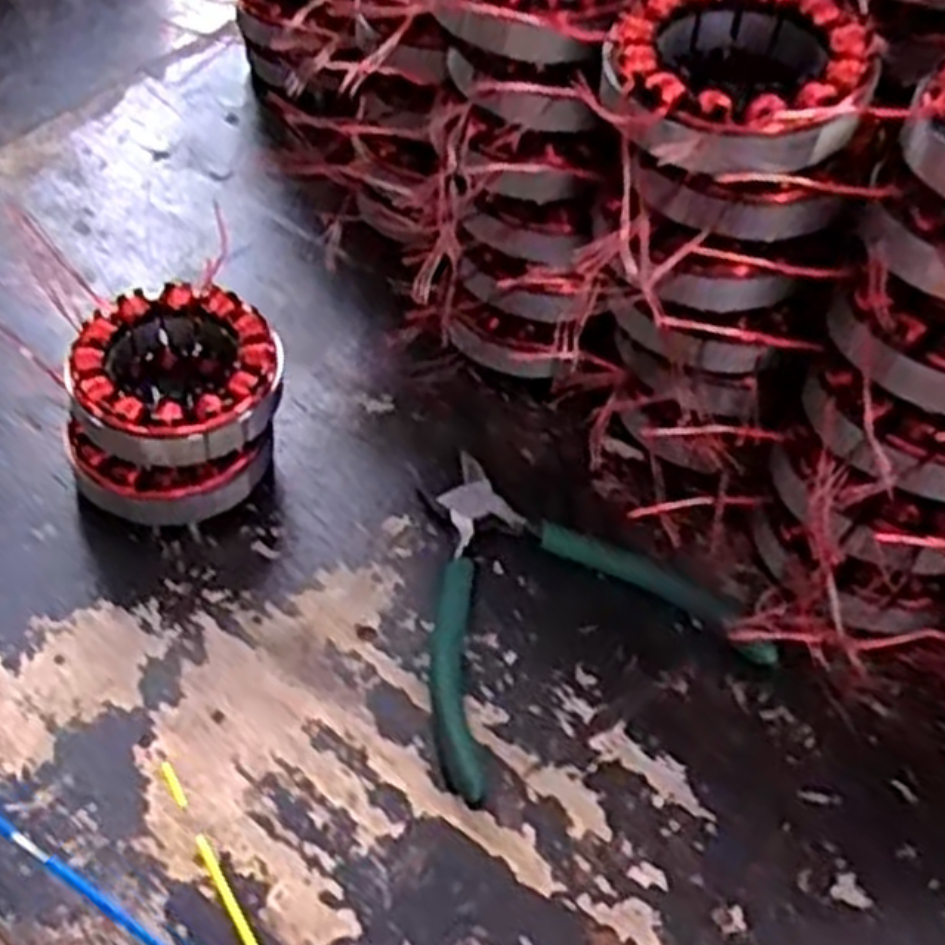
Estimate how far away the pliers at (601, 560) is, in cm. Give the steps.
Opposite edges: (459, 462), (736, 620)
Physical size across the view ~ 12.7 cm
Apparent size = sqrt((736 - 459)**2 + (620 - 462)**2) = 319 px
Focal length ~ 1130 px
Distance = focal length * physical size / apparent size = 1130 * 12.7 / 319 = 45.0 cm
